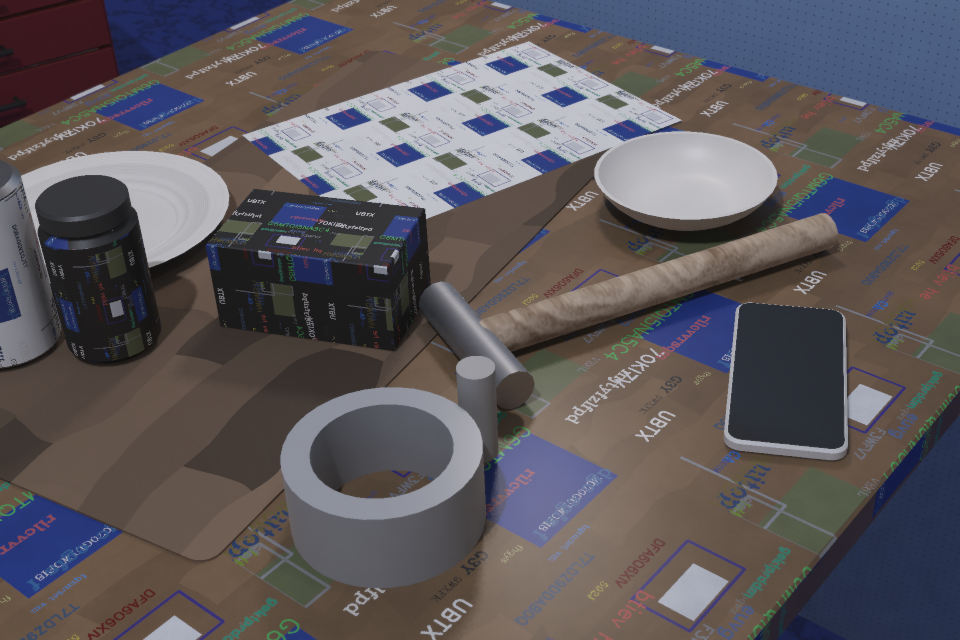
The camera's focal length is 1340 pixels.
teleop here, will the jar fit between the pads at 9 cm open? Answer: Yes
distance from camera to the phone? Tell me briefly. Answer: It's 80.2 cm away.
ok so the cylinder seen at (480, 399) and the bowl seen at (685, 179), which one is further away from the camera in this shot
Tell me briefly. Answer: The bowl sits farther back.
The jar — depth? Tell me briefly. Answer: Approximately 81.0 cm.
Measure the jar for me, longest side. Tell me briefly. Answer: 11.8 cm, roughly.
